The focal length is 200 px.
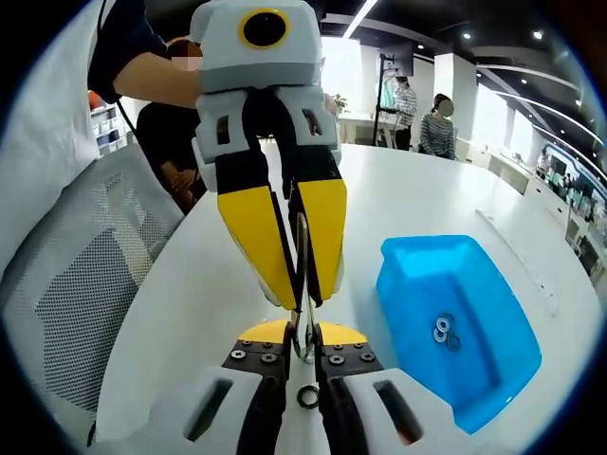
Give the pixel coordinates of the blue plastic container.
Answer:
[493, 284]

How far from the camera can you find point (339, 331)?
3.81 inches

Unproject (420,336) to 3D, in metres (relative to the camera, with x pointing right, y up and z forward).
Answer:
(0.073, -0.066, 0.099)

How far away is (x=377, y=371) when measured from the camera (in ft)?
0.195

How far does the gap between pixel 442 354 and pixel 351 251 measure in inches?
5.94

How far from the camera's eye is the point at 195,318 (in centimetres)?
15.1

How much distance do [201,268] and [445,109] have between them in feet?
7.236

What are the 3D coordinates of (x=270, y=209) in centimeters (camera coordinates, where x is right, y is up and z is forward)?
(-1.2, 0.8, 7.1)

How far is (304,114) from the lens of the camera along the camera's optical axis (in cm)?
10.1

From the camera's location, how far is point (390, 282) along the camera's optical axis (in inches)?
5.83

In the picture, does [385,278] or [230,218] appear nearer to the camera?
[230,218]

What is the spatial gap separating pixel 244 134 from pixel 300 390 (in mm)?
162

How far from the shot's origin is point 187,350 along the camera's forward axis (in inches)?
4.90

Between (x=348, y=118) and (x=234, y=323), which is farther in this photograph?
(x=348, y=118)

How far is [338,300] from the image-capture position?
0.175 m

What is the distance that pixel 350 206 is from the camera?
0.312 meters

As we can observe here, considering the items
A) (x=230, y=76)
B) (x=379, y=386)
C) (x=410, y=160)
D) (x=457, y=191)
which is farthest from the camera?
(x=410, y=160)
